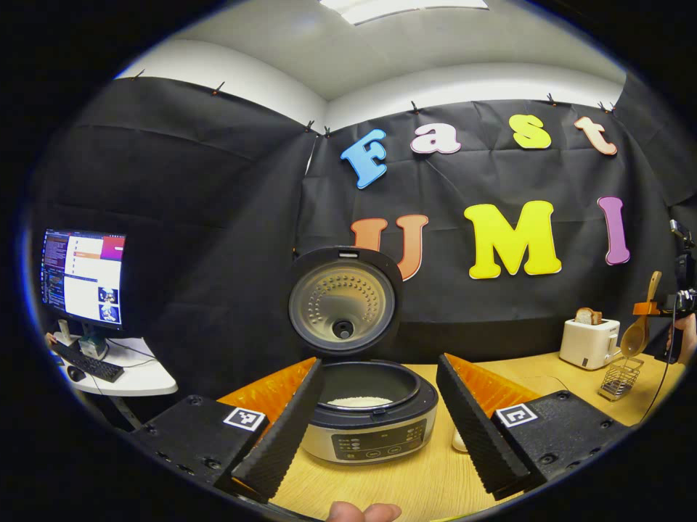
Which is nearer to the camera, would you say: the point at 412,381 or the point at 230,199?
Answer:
The point at 412,381.
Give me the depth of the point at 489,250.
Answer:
Approximately 66.1 centimeters.
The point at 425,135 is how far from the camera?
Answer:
Approximately 84.4 centimeters.
